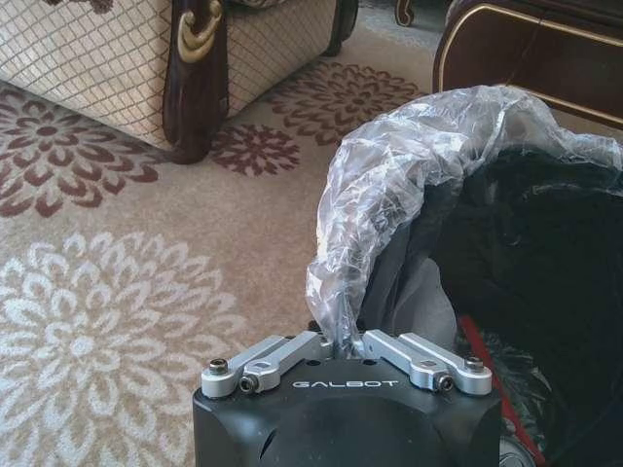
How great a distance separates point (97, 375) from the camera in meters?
0.510

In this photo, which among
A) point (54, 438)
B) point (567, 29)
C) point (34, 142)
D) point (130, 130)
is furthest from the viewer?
point (34, 142)

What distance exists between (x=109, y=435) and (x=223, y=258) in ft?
1.022

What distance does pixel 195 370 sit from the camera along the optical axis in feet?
1.749

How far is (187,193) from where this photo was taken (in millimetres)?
783

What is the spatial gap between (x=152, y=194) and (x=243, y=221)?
19.5 centimetres

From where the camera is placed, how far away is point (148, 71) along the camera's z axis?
2.189 ft

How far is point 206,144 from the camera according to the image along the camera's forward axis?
84.8 centimetres

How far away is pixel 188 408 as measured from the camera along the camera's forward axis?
499 mm

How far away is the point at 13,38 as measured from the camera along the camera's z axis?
2.436 ft

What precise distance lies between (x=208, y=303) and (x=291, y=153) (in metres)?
0.464

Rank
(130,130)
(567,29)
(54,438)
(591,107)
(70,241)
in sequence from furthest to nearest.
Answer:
1. (130,130)
2. (70,241)
3. (591,107)
4. (567,29)
5. (54,438)

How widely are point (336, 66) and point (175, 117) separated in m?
0.806

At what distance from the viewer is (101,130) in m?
0.881

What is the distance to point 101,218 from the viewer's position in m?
0.702

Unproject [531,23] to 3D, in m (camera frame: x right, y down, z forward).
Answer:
(0.305, -0.304, 0.535)

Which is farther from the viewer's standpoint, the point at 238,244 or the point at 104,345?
the point at 238,244

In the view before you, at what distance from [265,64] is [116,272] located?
0.630 meters

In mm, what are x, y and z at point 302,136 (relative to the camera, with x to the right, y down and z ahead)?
(-31, -268, 997)

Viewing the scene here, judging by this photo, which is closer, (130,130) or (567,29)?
(567,29)

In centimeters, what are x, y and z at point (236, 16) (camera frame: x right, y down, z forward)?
(-15.8, -45.2, 76.9)

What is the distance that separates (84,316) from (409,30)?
178.7 centimetres
